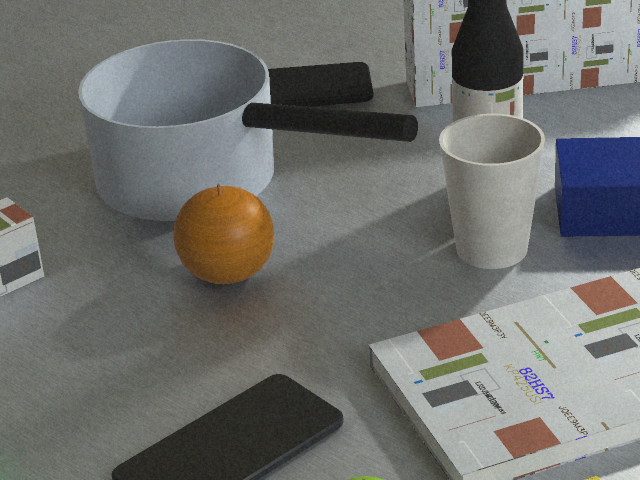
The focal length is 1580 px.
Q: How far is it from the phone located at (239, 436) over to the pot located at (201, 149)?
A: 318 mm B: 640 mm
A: A
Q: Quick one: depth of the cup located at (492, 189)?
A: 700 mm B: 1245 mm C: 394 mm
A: B
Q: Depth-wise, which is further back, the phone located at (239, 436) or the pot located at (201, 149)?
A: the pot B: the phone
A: A
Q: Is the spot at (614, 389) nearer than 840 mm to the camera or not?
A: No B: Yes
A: A
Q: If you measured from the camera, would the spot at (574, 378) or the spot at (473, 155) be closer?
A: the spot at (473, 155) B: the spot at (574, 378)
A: B
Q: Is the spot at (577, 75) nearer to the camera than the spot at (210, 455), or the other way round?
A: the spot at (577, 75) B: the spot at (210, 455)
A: B
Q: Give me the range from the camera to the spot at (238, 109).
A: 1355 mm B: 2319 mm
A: A
